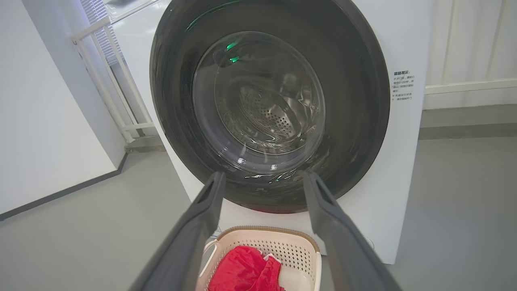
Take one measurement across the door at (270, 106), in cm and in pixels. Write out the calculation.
Real size: about 44.2 cm
Edge pixels: (154, 106), (389, 106)
Apparent size = 389 - 154 = 235 px
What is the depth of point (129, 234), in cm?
79.5
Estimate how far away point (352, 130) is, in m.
0.314
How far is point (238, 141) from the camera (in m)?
0.480
